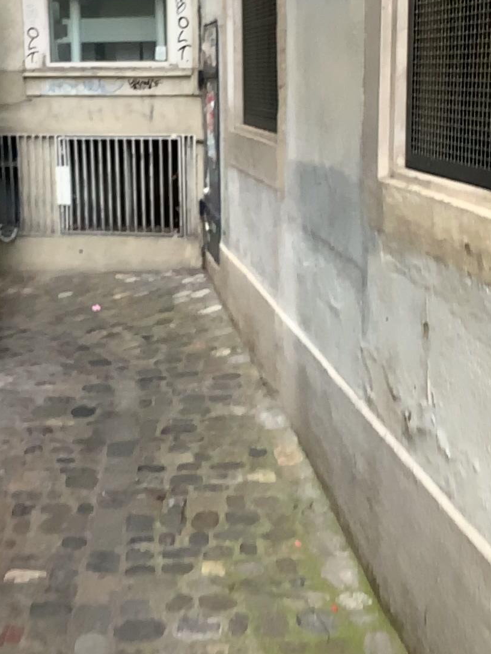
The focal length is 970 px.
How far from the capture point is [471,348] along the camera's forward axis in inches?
71.8

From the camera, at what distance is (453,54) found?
2083mm

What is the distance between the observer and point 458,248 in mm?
1871

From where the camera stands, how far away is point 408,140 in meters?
2.34

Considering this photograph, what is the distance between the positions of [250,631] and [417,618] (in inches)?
16.3

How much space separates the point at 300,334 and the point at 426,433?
3.55 ft

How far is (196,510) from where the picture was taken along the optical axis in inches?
116

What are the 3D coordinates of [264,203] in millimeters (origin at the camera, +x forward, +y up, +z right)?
(3873, 496, 75)

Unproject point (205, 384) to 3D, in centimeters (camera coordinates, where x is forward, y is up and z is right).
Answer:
(389, -22, -16)

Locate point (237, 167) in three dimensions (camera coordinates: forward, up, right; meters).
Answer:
(4.35, 0.72, -0.04)

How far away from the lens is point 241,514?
2910 millimetres

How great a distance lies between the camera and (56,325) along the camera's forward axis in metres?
4.58

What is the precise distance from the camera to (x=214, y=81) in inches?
182

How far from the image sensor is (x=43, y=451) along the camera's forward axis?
329 cm
